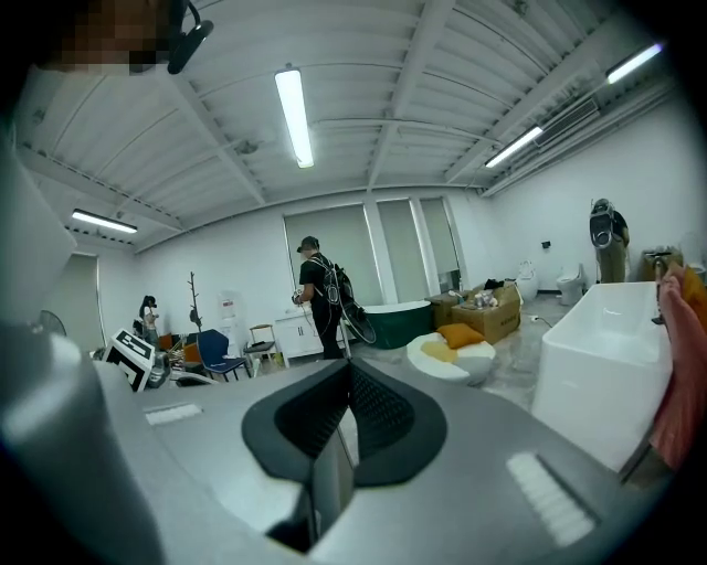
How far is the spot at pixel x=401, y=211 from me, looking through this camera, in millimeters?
About 2992 mm.
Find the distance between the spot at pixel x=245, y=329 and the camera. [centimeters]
About 253.1 cm.
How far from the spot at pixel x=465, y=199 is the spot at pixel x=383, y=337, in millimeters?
About 3323 mm.
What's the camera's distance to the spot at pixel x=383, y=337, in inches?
About 89.2 in.
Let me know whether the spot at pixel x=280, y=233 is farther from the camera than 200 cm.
Yes.
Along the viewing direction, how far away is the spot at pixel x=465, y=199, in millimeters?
About 2989 mm.
